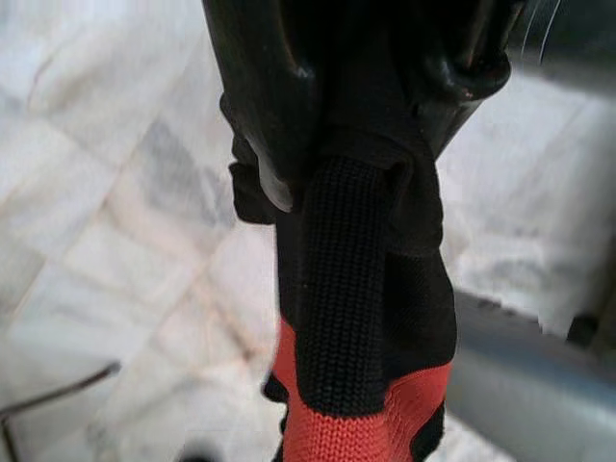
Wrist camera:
Question: distance from camera to the spot at pixel (83, 224)?
Options: 1348 millimetres | 801 millimetres | 476 millimetres | 282 millimetres
Answer: 801 millimetres

Question: For my depth test, please say which of the spot at pixel (422, 341) and the spot at pixel (180, 218) is the farther object.
Options: the spot at pixel (422, 341) | the spot at pixel (180, 218)
Answer: the spot at pixel (180, 218)

Question: Please compute the straight-line distance between the spot at pixel (189, 396) and the spot at pixel (101, 423).
Options: 621 millimetres | 395 millimetres | 251 millimetres
Answer: 251 millimetres

Question: How much extra depth does the spot at pixel (189, 396) have over the spot at pixel (451, 116)?
Options: 1793 millimetres | 489 millimetres | 936 millimetres
Answer: 936 millimetres

Question: depth of the spot at pixel (203, 358)
Options: 962 millimetres | 519 millimetres
Answer: 962 millimetres

Question: Would you say the spot at pixel (101, 423) lies more than 490 millimetres from where the camera is?
Options: Yes | No
Answer: Yes

Question: Please determine how far apart the spot at pixel (180, 218) and the spot at pixel (203, 358) are.
Options: 215 millimetres | 370 millimetres | 636 millimetres
Answer: 370 millimetres

